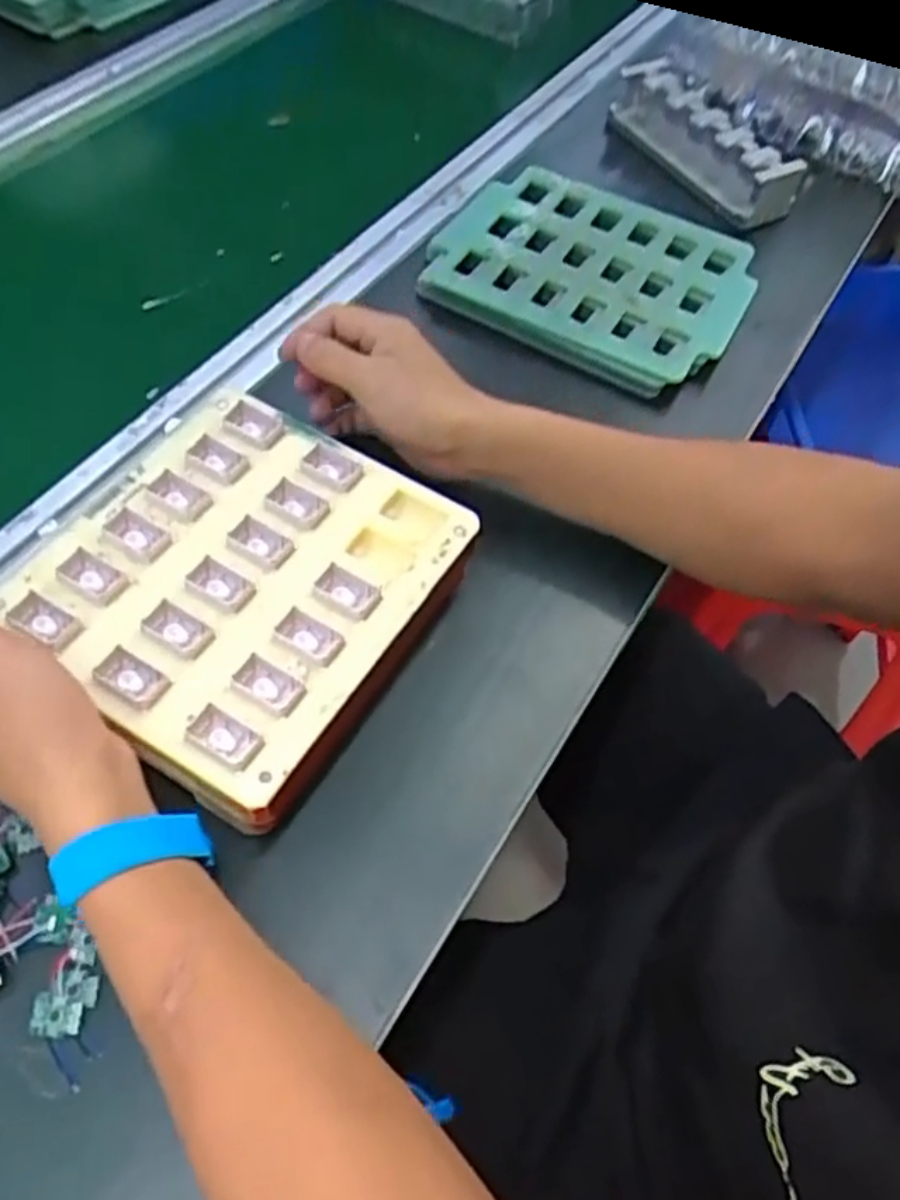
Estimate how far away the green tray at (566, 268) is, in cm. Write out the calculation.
Endpoints: (456, 215), (730, 340)
Physical size ≈ 22.8 cm
Apparent size = √((730 − 456)² + (340 − 215)²) = 301 px
Focal length ≈ 870 px
Depth = focal length × physical size ÷ apparent size = 870 × 22.8 ÷ 301 = 65.9 cm
